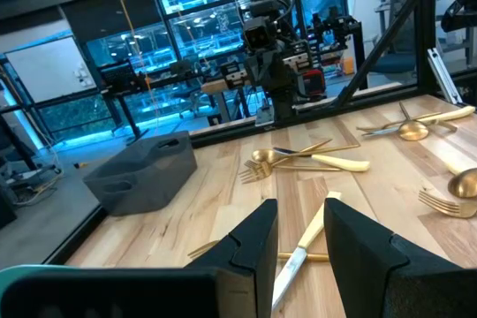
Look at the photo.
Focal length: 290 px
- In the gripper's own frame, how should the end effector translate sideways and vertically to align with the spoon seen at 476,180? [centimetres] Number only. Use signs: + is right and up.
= [23.1, -8.2]
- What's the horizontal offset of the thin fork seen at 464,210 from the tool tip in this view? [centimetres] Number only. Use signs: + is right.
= 20.3
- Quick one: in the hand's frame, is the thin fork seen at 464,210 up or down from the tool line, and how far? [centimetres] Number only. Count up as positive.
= -10.5
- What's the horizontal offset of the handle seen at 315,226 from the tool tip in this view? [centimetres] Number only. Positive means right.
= 3.9
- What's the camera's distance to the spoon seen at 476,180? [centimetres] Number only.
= 33.9
